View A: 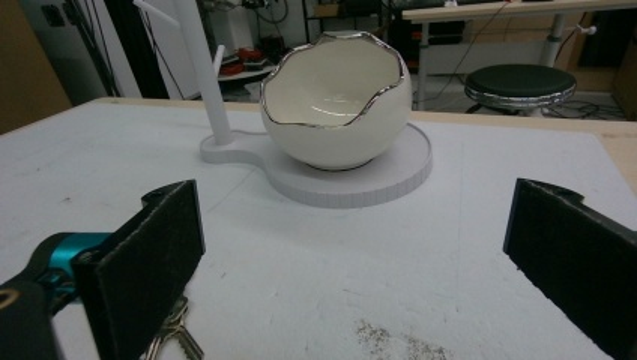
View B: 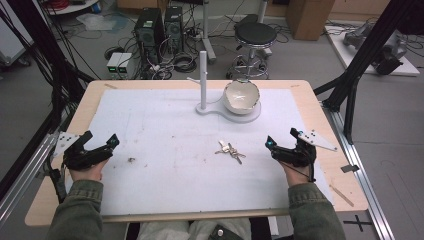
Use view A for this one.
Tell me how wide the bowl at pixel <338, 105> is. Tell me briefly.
Best guess: 12.9 cm.
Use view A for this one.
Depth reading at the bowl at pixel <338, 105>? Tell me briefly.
About 34.4 cm from the camera.
